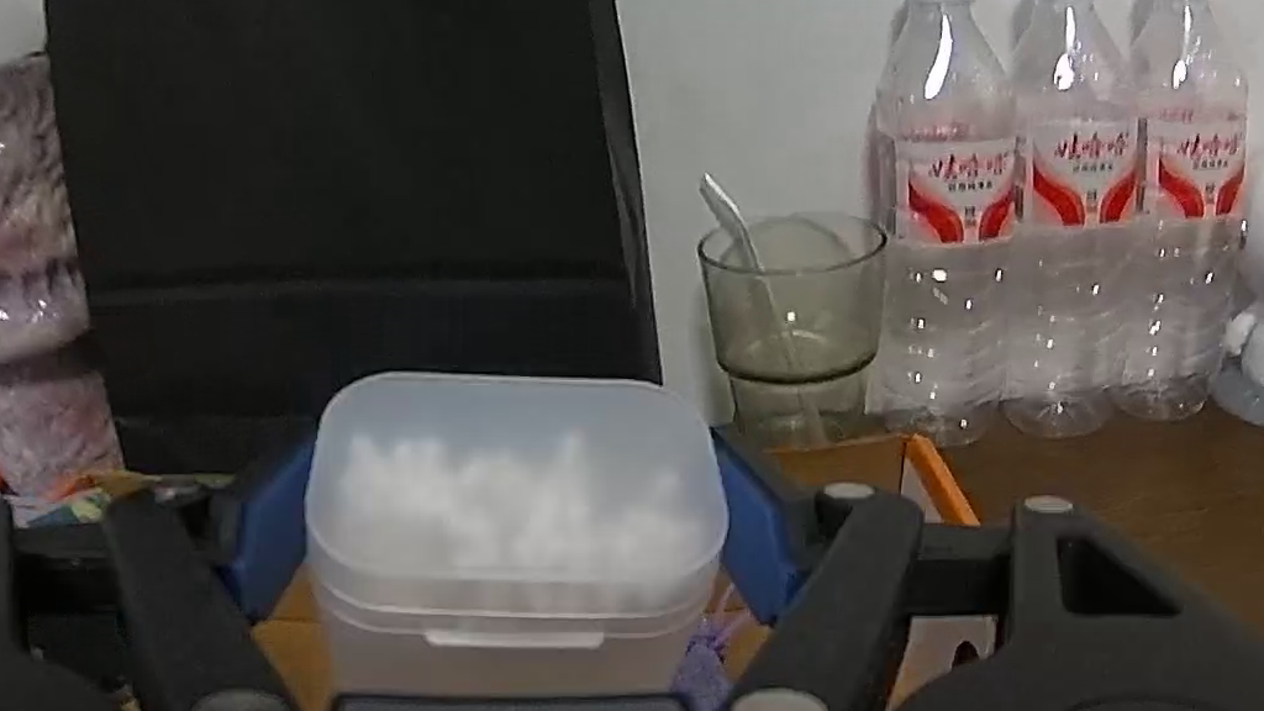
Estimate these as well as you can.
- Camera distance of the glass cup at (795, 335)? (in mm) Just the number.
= 394
